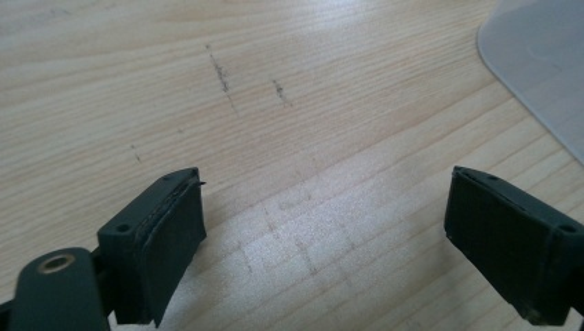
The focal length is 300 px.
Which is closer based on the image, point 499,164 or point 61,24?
point 499,164

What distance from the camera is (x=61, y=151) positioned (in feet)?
0.385

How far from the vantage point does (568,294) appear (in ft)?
0.204

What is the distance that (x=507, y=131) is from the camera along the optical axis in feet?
0.410

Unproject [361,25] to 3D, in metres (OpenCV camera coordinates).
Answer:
(0.035, -0.070, 0.149)

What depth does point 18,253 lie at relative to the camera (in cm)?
10.1

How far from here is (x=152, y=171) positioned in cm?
11.5

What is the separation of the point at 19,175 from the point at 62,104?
0.109ft

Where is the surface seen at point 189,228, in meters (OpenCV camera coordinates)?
(-0.028, 0.017, 0.081)

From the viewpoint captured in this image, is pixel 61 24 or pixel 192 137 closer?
pixel 192 137

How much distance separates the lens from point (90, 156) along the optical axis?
0.116 meters

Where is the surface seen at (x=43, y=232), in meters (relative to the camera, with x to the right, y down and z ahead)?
(-0.088, 0.023, 0.104)

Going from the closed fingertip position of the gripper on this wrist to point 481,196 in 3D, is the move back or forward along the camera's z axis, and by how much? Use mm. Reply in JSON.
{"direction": "back", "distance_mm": 36}

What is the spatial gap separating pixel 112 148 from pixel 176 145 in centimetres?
2.5

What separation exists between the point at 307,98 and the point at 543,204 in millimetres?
89

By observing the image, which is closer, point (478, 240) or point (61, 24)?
point (478, 240)

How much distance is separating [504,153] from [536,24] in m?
0.084

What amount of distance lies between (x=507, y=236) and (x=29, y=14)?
0.705 ft

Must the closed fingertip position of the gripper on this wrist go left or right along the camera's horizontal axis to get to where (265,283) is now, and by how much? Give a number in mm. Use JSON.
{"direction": "left", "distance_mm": 19}

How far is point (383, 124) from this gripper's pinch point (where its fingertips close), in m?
0.040

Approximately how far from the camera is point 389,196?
0.112m

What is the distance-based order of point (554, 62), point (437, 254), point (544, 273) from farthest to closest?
point (554, 62) > point (437, 254) > point (544, 273)

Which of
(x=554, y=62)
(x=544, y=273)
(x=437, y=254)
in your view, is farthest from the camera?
(x=554, y=62)

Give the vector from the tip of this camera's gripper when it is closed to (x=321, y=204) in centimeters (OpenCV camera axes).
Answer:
(0.1, 0.7, -0.3)

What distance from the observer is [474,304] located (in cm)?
9.8

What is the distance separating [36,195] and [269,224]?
87 millimetres

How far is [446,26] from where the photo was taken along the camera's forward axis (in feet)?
0.491
